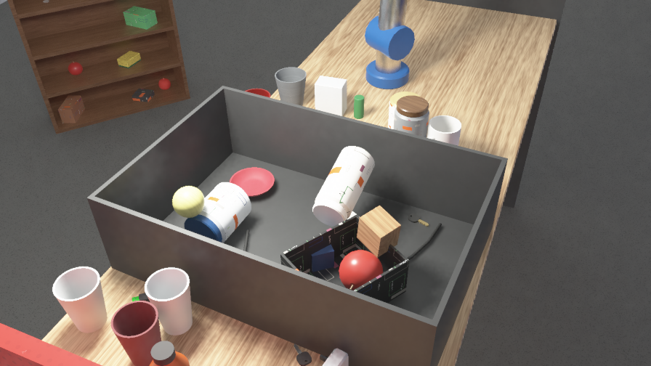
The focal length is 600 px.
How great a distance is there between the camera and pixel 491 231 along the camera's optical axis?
1154 mm

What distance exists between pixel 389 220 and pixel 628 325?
134.3 centimetres

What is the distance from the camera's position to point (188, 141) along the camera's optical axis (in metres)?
1.19

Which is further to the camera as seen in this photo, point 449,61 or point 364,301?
point 449,61

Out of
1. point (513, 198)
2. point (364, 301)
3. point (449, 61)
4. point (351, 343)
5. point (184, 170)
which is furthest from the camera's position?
point (513, 198)

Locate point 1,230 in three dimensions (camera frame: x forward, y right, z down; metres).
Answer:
(2.326, -1.259, 0.185)

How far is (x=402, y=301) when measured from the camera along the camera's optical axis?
3.350ft

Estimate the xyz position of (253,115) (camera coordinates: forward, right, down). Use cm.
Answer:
(126.1, -15.1, -14.2)

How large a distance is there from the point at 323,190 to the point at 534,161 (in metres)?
1.80

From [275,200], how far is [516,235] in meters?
1.33

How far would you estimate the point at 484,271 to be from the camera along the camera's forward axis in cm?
212.5

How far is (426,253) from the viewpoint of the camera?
43.63 inches

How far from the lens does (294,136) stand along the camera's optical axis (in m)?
1.24

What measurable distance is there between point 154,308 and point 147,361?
0.09m

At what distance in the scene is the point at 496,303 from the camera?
2017 millimetres

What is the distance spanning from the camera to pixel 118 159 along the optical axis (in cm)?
267.2

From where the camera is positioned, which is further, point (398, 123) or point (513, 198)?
point (513, 198)

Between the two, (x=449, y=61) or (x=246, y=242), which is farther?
(x=449, y=61)

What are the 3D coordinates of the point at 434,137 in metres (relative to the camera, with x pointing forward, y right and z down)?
(1.235, 0.224, -0.094)

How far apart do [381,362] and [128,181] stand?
536mm

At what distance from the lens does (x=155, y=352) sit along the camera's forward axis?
2.575ft

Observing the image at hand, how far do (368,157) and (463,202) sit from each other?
20.3cm

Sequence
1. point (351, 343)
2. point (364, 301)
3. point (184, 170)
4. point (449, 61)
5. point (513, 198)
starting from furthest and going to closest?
point (513, 198), point (449, 61), point (184, 170), point (351, 343), point (364, 301)
